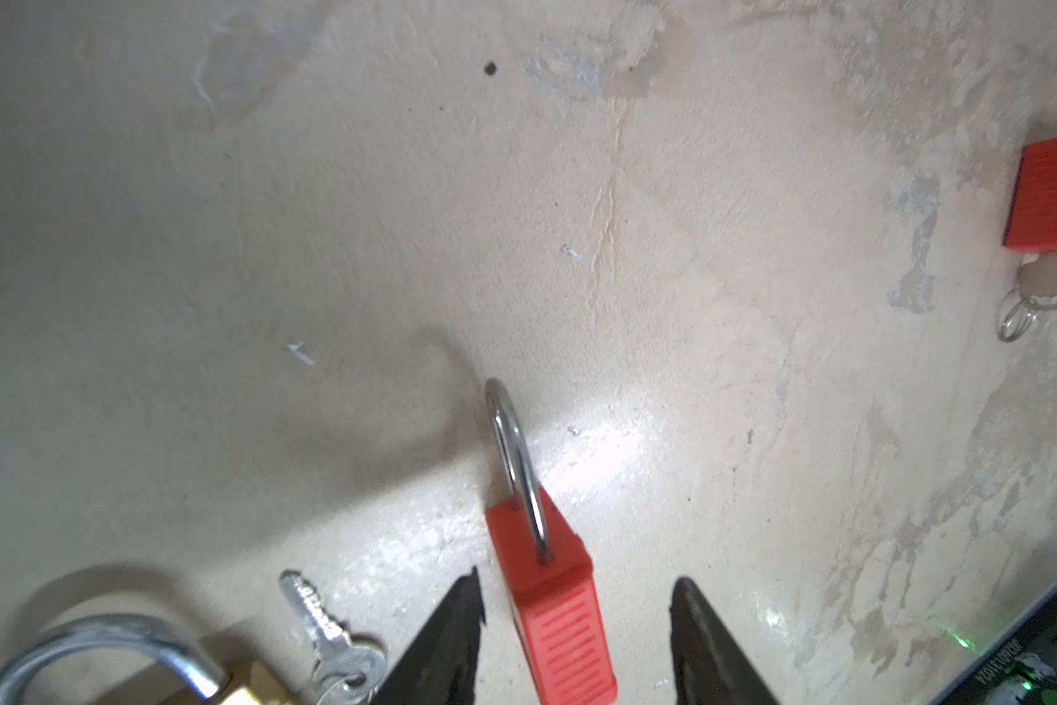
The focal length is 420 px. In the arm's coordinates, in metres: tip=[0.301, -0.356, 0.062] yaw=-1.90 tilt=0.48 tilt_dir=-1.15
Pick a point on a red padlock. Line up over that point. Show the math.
Red padlock: at (548, 575)
Spot straight below the gripper: (563, 588)
Offset right in the picture ≈ -0.003 m
Offset up in the picture ≈ 0.001 m
Picture right, in the arm's axes = (cos(yaw), sin(yaw)) = (cos(-1.90), sin(-1.90)) = (-0.323, -0.946)
Picture up, in the arm's axes = (-sin(yaw), cos(yaw)) = (0.946, -0.323)
Move = offset right * picture right + offset up * picture up = -0.003 * (-0.323, -0.946) + 0.001 * (0.946, -0.323) = (0.002, 0.003) m
Goal = tip + move = (0.301, -0.356) + (0.002, 0.003) = (0.303, -0.353) m
Distance to move = sqrt(0.002^2 + 0.003^2) = 0.004 m
Lined up to begin with (within 0.02 m)? 0.004 < 0.02, so yes
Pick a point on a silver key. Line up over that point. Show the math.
Silver key: at (352, 661)
Spot straight below the gripper: (563, 588)
Offset right in the picture ≈ -0.051 m
Offset up in the picture ≈ -0.036 m
Picture right, in the arm's axes = (cos(yaw), sin(yaw)) = (cos(-1.90), sin(-1.90)) = (-0.323, -0.946)
Picture up, in the arm's axes = (-sin(yaw), cos(yaw)) = (0.946, -0.323)
Move = offset right * picture right + offset up * picture up = -0.051 * (-0.323, -0.946) + (-0.036) * (0.946, -0.323) = (-0.018, 0.060) m
Goal = tip + move = (0.301, -0.356) + (-0.018, 0.060) = (0.283, -0.296) m
Distance to move = sqrt((-0.018)^2 + 0.060^2) = 0.063 m
Lined up to begin with (within 0.02 m)? 0.063 >= 0.02, so no
